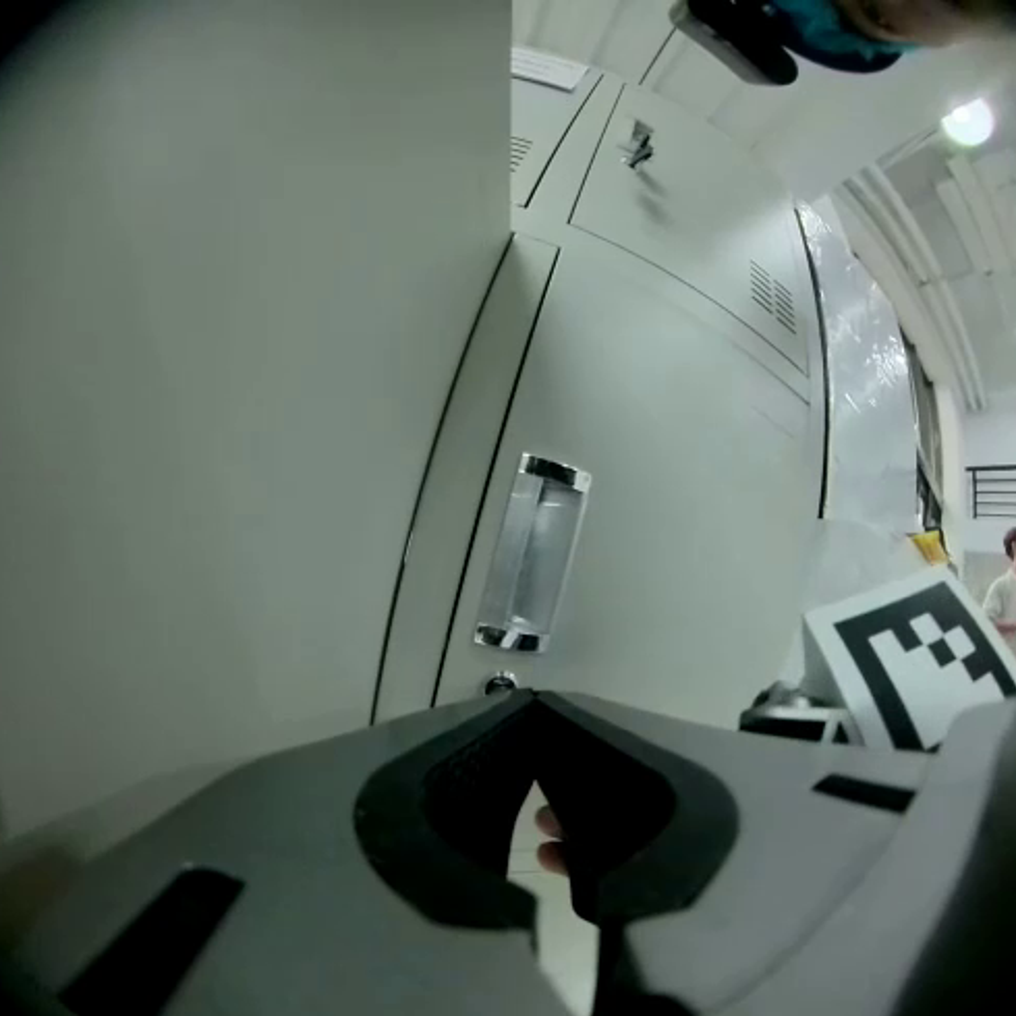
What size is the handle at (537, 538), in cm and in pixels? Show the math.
True size: about 10.6 cm
Edge pixels: (507, 647), (558, 463)
Size in pixels = sqrt((558 - 507)^2 + (647 - 463)^2) = 191 px
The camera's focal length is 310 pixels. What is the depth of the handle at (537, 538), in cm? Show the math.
Depth = focal length * true size / size in pixels = 310 * 10.6 / 191 = 17.2 cm
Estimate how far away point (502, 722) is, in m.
0.088
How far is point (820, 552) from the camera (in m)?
0.280
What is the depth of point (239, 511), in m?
0.132
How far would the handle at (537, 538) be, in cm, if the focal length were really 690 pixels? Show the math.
Depth = focal length * true size / size in pixels = 690 * 10.6 / 191 = 38.3 cm
